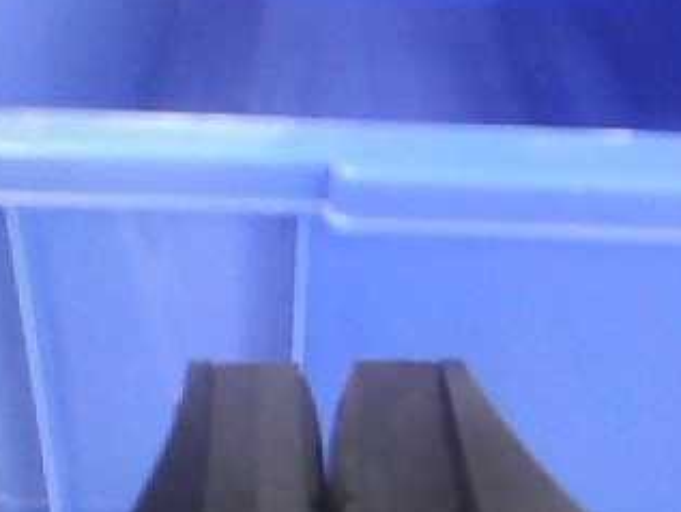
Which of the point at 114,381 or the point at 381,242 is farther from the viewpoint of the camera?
the point at 114,381

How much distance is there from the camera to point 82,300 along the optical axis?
266mm

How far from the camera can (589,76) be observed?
0.61 m

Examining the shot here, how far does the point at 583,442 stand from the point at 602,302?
0.05 metres

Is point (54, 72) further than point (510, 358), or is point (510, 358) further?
point (54, 72)

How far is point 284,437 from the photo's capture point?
0.318 ft

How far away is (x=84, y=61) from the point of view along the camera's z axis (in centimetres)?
42.7

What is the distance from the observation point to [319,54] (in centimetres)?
62.1

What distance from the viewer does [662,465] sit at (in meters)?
0.31

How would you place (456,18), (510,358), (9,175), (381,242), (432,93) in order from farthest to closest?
(456,18)
(432,93)
(510,358)
(381,242)
(9,175)

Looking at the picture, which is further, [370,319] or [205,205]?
[370,319]

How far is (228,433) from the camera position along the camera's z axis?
0.10m

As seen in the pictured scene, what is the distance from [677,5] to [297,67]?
0.760 ft

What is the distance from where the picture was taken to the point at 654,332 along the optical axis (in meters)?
0.27

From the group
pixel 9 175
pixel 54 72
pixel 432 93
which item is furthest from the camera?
pixel 432 93

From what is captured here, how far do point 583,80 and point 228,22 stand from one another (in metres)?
0.22

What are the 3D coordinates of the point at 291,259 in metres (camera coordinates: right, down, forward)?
(-0.012, 0.001, 0.256)

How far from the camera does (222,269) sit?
0.26m

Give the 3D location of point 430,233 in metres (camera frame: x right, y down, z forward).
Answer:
(0.020, -0.005, 0.238)

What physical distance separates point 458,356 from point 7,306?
0.11 metres

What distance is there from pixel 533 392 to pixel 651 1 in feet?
1.50

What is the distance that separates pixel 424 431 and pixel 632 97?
529 mm

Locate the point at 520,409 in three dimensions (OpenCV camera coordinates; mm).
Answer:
(48, 40, 290)
